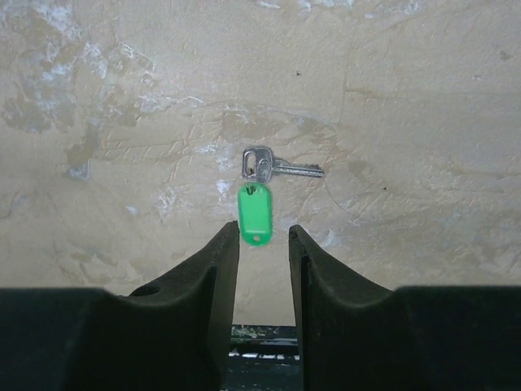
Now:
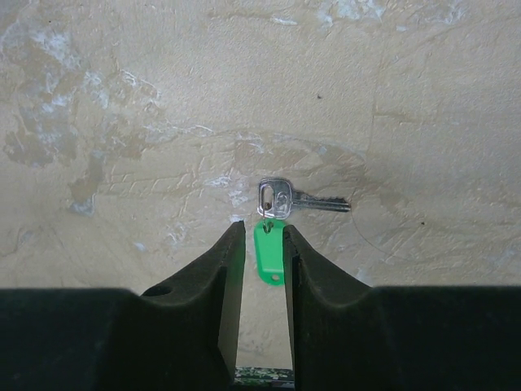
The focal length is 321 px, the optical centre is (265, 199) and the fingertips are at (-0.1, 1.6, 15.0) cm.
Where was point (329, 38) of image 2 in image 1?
[307, 22]
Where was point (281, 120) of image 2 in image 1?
[264, 93]
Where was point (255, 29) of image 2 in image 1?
[243, 11]
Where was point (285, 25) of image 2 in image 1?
[270, 8]
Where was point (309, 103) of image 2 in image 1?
[289, 78]
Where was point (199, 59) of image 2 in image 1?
[192, 36]
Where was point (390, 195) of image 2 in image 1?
[357, 163]
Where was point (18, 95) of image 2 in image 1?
[19, 63]
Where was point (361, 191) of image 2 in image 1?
[332, 159]
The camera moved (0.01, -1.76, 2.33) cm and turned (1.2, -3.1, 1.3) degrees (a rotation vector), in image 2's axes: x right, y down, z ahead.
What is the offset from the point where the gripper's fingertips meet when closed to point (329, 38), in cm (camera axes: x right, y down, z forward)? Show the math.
Match in image 1: (307, 22)
Lens distortion: small, but the parallax is too slight for a reliable depth
Estimated depth: about 15.1 cm
Right of the camera = (x - centre x) * depth / focal length = (329 - 265) * 15.1 / 321 = 3.0 cm
Down from the camera = (y - centre y) * depth / focal length = (38 - 199) * 15.1 / 321 = -7.6 cm
From the fingertips = (right, down, depth) - fingertips = (3.0, -7.6, 15.1) - (-0.1, 1.6, 15.0) = (3.1, -9.2, 0.1) cm
Between the fingers? no
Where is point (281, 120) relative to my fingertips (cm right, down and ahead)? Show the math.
Match in image 1: (264, 93)
Lens distortion: small
Corrected for the turn = (264, 93) rotated by (-1.2, 3.1, -1.3) degrees = (279, 100)
Disparity in y = 100 - 120 = -20 px
Pixels from centre = 100 - 199 = -99 px
Depth = (focal length * move down - pixels from centre * move ahead) / disparity = (321 * (-1.76) - (-99) * 2.33) / (-20) = (-564.96 - (-230.67)) / (-20) = -334.29 / (-20) = 16.7 cm
Right of the camera = (x - centre x) * depth / focal length = (281 - 265) * 16.7 / 321 = 0.8 cm
Down from the camera = (y - centre y) * depth / focal length = (120 - 199) * 16.7 / 321 = -4.1 cm
From the fingertips = (right, down, depth) - fingertips = (0.8, -4.1, 16.7) - (-0.1, 1.6, 15.0) = (0.9, -5.7, 1.7) cm
Between the fingers? no
